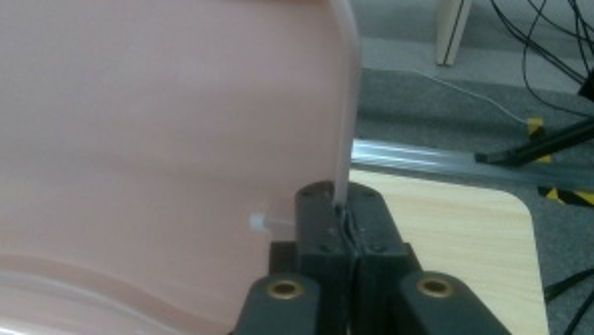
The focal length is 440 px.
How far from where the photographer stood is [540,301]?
1.044 feet

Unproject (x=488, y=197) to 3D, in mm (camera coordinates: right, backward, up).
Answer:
(170, -385, -27)

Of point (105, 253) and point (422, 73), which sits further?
point (422, 73)

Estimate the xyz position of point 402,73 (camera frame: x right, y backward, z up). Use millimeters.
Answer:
(359, -1507, 321)

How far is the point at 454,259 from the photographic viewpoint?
0.344 meters

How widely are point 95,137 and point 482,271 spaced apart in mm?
292

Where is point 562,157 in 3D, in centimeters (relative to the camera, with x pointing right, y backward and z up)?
(75.1, -123.1, 2.8)

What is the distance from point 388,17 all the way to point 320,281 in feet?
5.969

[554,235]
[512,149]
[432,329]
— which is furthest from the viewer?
[512,149]

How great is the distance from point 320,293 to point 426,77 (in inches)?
59.89

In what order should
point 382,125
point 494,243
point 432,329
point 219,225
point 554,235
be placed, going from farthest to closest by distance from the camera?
point 382,125
point 554,235
point 494,243
point 219,225
point 432,329

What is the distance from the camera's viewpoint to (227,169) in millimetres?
171

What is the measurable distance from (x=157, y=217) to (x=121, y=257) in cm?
2.7

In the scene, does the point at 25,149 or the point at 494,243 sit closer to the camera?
the point at 25,149

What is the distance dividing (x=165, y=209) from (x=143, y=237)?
1.8 centimetres

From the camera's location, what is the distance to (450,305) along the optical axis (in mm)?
65

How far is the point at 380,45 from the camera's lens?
1626 millimetres

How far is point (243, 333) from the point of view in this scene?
0.059 metres

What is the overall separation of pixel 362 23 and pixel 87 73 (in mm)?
1673

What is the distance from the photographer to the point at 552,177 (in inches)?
46.64

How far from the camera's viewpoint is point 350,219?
93 mm

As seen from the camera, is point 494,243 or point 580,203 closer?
point 494,243

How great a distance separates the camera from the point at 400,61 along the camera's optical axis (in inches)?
61.19
